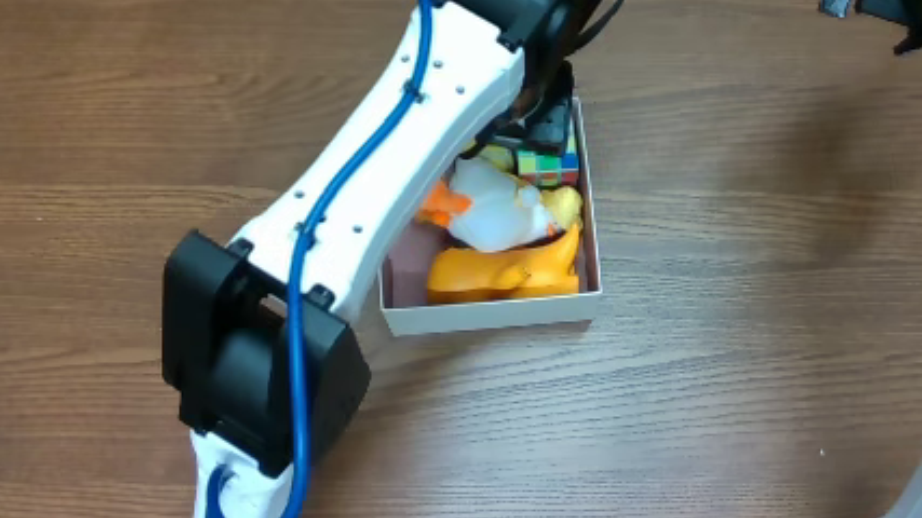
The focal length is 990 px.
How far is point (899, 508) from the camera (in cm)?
67.2
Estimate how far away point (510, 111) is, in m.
0.670
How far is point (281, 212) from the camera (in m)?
0.478
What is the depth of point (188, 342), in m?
0.491
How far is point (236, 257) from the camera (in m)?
0.465
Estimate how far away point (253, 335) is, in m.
0.514
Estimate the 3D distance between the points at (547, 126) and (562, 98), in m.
0.024
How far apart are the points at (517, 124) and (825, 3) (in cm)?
24.7
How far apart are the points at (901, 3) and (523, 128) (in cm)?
28.6
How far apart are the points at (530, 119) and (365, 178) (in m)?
0.249
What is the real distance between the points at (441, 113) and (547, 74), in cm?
10.4
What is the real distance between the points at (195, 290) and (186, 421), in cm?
10.9
